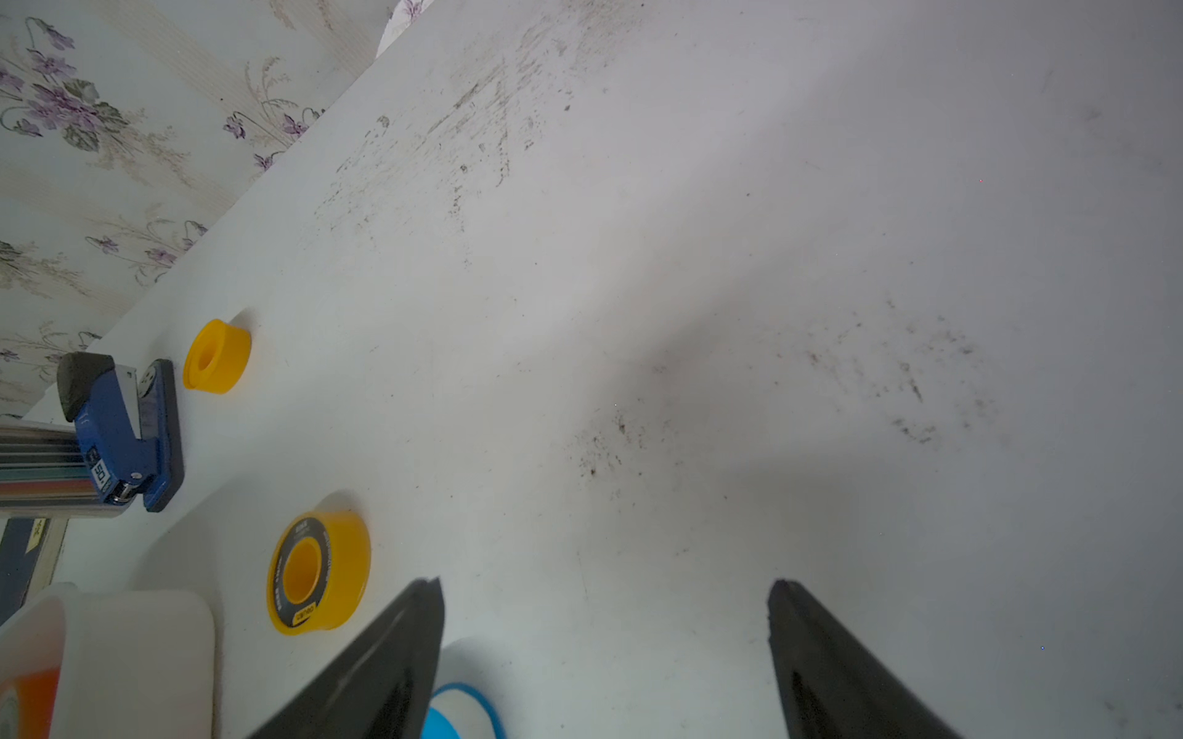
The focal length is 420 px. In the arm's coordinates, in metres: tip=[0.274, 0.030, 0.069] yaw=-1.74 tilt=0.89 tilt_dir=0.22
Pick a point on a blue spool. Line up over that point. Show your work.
Blue spool: pixel (463, 712)
Spot straight below the gripper: (675, 575)
Error right in the picture ~ -0.081 m
Error up in the picture ~ -0.047 m
Picture right, in the arm's axes = (cos(yaw), sin(yaw)) = (cos(-1.74), sin(-1.74)) = (-0.168, -0.986)
Picture up, in the arm's axes = (-sin(yaw), cos(yaw)) = (0.986, -0.168)
Move = error right * picture right + error up * picture up = -0.081 * (-0.168, -0.986) + (-0.047) * (0.986, -0.168) = (-0.033, 0.088) m
New position = tip + move = (0.274, 0.030) + (-0.033, 0.088) = (0.241, 0.118) m
Distance to move = sqrt((-0.033)**2 + 0.088**2) = 0.094 m
Already lined up (within 0.02 m)? 0.094 >= 0.02, so no
